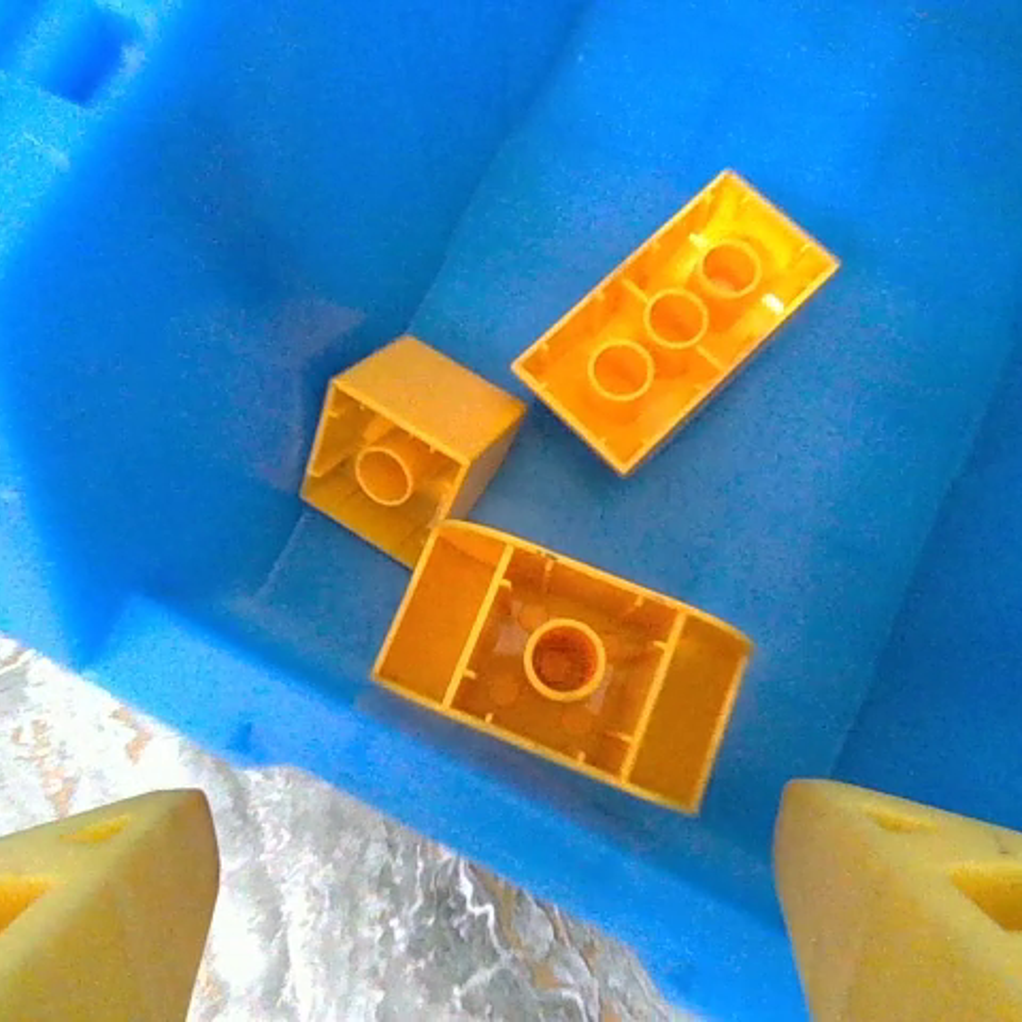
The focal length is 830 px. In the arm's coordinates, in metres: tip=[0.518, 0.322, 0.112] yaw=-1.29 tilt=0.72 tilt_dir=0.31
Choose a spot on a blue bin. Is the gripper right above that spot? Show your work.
Blue bin: pixel (109, 235)
Where the gripper would land: (503, 809)
Error right in the picture ≈ -0.042 m
Error up in the picture ≈ 0.065 m
Picture right, in the arm's axes = (cos(yaw), sin(yaw)) = (cos(-1.29), sin(-1.29)) = (0.277, -0.961)
Picture up, in the arm's axes = (-sin(yaw), cos(yaw)) = (0.961, 0.277)
Move = error right × picture right + error up × picture up = -0.042 × (0.277, -0.961) + 0.065 × (0.961, 0.277) = (0.051, 0.058) m
Target = tip + move = (0.518, 0.322) + (0.051, 0.058) = (0.569, 0.380) m
Distance to move = √(0.051² + 0.058²) = 0.077 m
Lined up (within 0.02 m)? 0.077 ≥ 0.02, so no
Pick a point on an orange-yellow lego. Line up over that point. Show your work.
Orange-yellow lego: pixel (635, 360)
Where the gripper would land: (503, 809)
Error right in the picture ≈ 0.028 m
Error up in the picture ≈ 0.082 m
Picture right, in the arm's axes = (cos(yaw), sin(yaw)) = (cos(-1.29), sin(-1.29)) = (0.277, -0.961)
Picture up, in the arm's axes = (-sin(yaw), cos(yaw)) = (0.961, 0.277)
Move = error right × picture right + error up × picture up = 0.028 × (0.277, -0.961) + 0.082 × (0.961, 0.277) = (0.087, -0.004) m
Target = tip + move = (0.518, 0.322) + (0.087, -0.004) = (0.605, 0.318) m
Distance to move = √(0.087² + (-0.004)²) = 0.087 m
Lined up already (within 0.02 m)? 0.087 ≥ 0.02, so no
